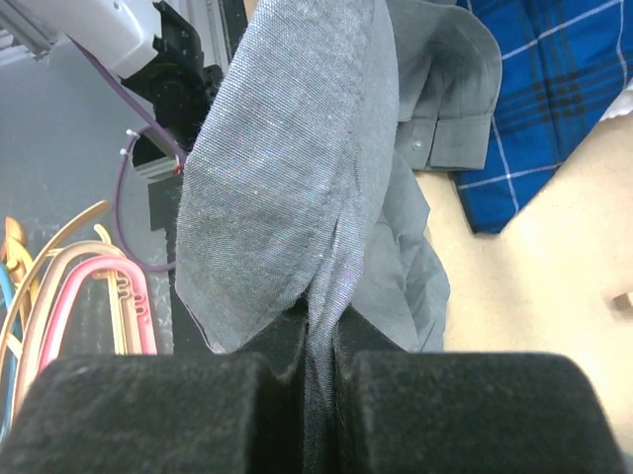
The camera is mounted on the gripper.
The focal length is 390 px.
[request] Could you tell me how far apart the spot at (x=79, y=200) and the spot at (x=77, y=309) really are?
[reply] 15.3 cm
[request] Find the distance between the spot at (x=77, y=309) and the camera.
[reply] 42.8 cm
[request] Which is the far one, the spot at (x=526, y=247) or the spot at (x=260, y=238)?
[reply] the spot at (x=526, y=247)
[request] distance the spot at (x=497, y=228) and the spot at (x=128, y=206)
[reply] 42.6 cm
